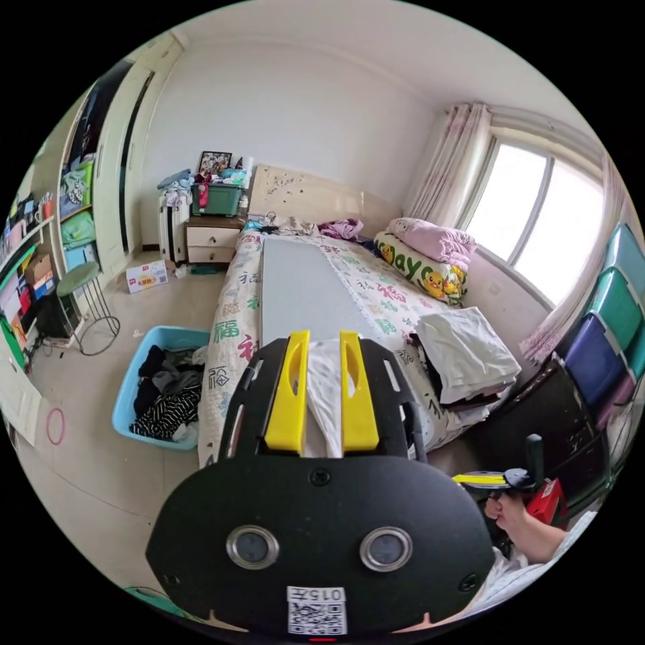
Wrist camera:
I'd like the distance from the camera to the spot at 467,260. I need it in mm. around 1414 millimeters
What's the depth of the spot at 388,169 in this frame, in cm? around 196.0 centimeters
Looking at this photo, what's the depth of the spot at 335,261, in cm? around 147.4 centimeters
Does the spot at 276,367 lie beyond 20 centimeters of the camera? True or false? false
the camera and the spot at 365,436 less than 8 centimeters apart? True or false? true
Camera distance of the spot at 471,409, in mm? around 591 millimeters
